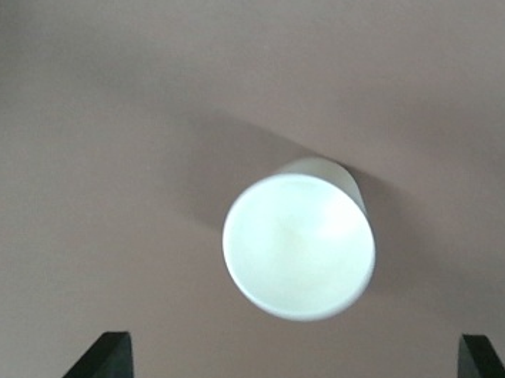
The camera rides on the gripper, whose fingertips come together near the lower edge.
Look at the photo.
The remaining forward travel before the fingers are even with the cup is 13.4cm.
